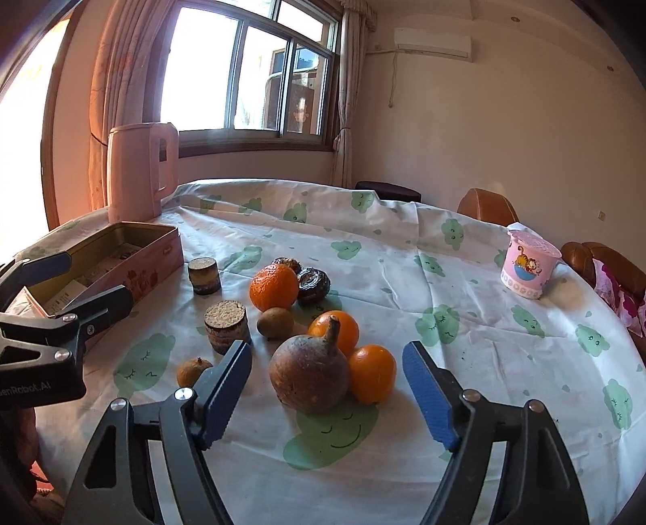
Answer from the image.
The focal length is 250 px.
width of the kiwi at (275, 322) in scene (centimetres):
3.0
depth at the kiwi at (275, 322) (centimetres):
18.5
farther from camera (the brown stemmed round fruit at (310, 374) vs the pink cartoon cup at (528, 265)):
pink cartoon cup
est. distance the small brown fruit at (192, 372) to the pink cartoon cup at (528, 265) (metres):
0.418
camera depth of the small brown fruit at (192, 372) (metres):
0.130
